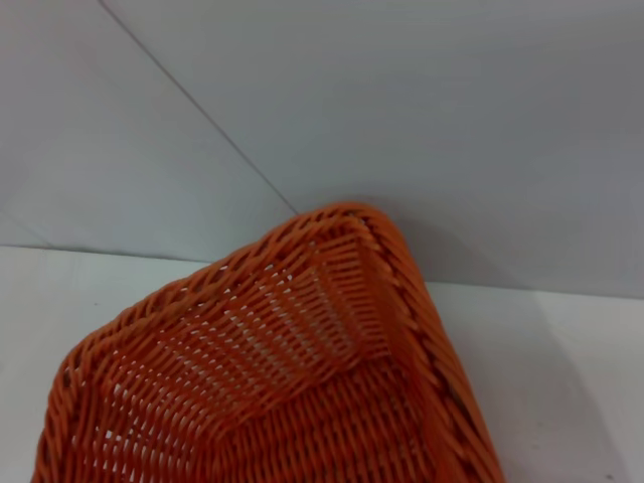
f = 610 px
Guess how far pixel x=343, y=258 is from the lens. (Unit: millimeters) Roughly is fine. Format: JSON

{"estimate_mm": 290}

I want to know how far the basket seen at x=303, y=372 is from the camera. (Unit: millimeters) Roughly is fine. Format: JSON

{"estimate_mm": 336}

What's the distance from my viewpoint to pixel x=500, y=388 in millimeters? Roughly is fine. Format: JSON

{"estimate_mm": 290}

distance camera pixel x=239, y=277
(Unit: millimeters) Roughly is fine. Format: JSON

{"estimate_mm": 300}

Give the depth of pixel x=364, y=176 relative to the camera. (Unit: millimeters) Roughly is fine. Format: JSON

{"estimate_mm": 279}

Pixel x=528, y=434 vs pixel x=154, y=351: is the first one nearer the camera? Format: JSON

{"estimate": true}

